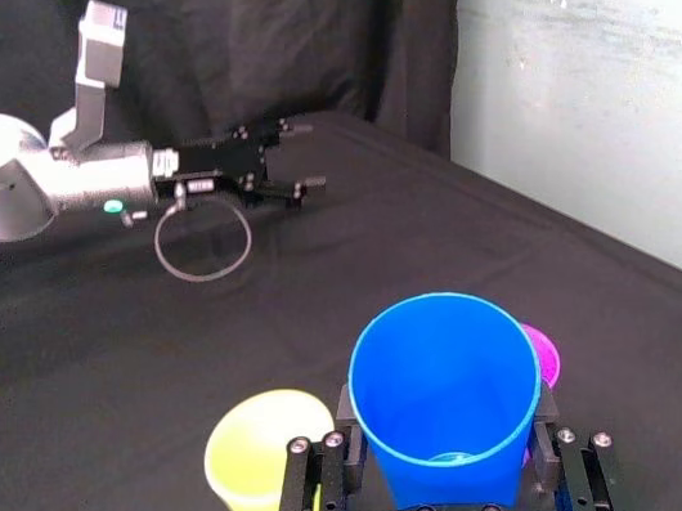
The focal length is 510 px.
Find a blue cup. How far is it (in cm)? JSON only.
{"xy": [443, 373], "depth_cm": 19.0}
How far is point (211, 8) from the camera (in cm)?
78.8
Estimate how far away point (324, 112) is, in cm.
94.9
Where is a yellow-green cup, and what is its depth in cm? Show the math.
Location: (246, 451)
Edge pixels: (229, 509), (293, 390)
Size in pixels = √((293 - 229)² + (509 - 390)²) = 135 px
Real size ≈ 6.5 cm
Distance = focal length × real size / size in pixels = 510 × 6.5 / 135 = 24.6 cm
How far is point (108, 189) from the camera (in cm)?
42.4
